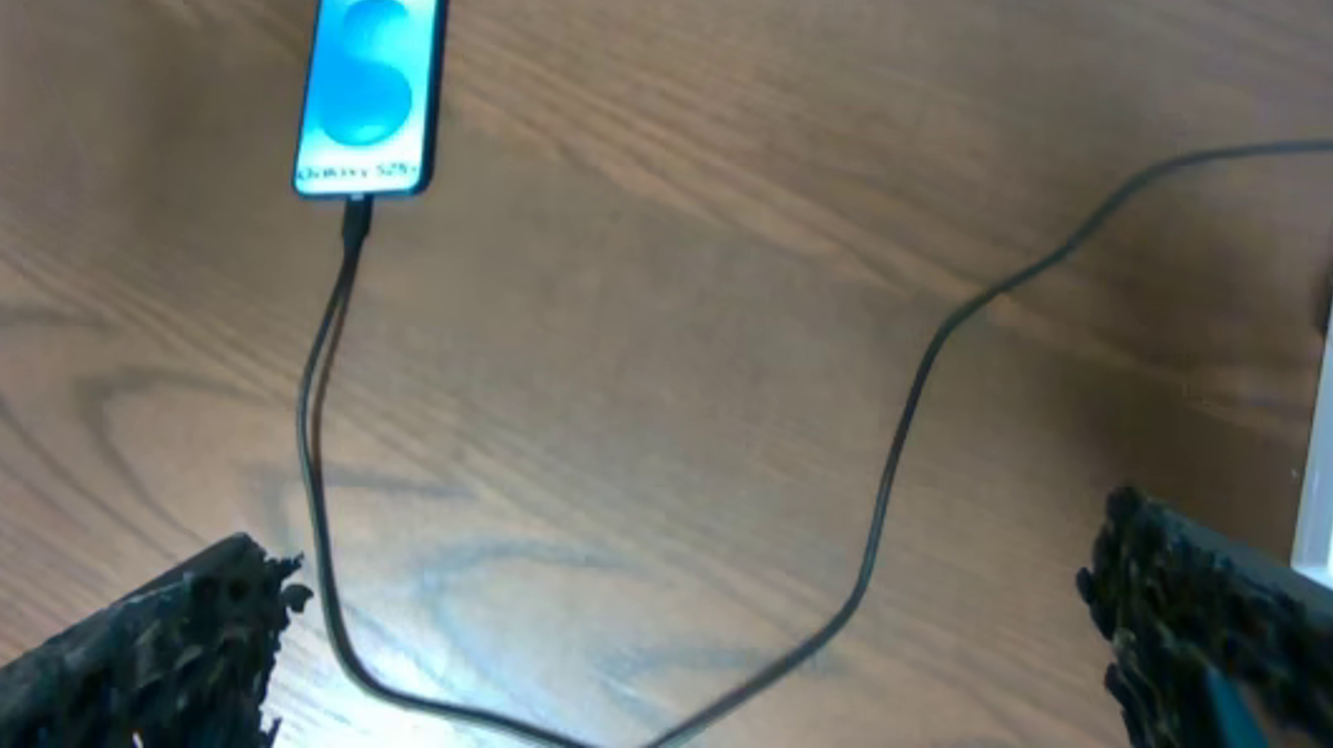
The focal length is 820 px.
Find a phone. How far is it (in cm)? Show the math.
Position in the image: (367, 144)
Endpoints: (310, 71), (438, 82)
Apparent span = sqrt((438 - 310)^2 + (82 - 71)^2) = 128 px
True span: about 7.6 cm
Depth = focal length * true span / apparent span = 820 * 7.6 / 128 = 48.7 cm
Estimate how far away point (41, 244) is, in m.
0.453
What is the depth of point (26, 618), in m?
0.392
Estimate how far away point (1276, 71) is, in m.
0.453
